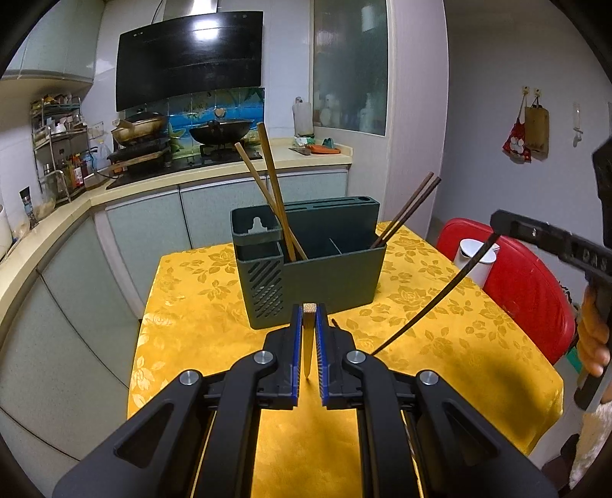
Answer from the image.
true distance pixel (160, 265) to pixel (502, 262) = 106.0 cm.
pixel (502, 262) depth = 63.7 cm.
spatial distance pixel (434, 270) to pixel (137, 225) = 106.0 cm.
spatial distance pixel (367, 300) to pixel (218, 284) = 26.8 cm.
